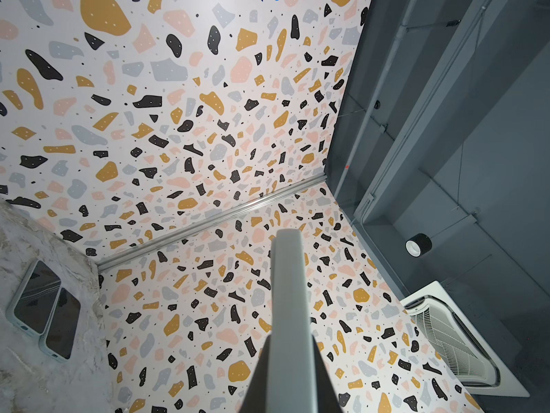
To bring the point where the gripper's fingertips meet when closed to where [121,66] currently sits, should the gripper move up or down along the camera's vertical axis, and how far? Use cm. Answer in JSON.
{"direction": "up", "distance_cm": 30.8}

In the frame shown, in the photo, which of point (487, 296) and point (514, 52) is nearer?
point (514, 52)

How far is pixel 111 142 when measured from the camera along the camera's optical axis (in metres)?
0.570

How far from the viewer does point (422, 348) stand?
777 millimetres

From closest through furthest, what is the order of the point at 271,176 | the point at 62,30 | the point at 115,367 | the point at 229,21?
1. the point at 62,30
2. the point at 229,21
3. the point at 115,367
4. the point at 271,176

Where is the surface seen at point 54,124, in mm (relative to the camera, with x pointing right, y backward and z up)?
(-436, -494, 152)

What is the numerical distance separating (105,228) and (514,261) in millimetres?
3133

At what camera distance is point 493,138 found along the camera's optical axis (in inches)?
77.19

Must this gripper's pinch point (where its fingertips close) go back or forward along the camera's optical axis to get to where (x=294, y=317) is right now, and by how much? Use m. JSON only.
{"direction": "back", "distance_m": 0.018}

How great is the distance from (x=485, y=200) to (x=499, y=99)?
853mm

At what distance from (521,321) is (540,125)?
1.761 meters

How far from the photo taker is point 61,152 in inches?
21.13

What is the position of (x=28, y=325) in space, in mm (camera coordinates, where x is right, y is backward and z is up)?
(-448, -437, -203)

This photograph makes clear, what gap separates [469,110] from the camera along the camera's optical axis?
2067mm

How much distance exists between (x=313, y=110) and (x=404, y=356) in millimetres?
856

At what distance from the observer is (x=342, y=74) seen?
75.2 centimetres

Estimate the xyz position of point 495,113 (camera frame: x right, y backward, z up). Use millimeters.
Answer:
(1883, -1907, 743)

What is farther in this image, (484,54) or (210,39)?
(484,54)

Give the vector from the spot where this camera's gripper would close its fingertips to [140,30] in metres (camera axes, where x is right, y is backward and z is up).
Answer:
(-0.249, -0.363, 0.356)

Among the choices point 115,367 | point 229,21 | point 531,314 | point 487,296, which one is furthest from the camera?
point 487,296

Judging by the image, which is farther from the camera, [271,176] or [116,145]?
[271,176]

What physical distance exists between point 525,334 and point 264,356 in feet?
11.254

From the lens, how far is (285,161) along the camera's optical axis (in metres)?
0.919

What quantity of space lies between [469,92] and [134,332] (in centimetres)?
281.7

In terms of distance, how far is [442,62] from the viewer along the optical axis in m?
1.780

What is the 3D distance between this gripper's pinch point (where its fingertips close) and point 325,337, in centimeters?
80.0

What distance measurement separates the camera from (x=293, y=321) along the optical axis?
73 mm
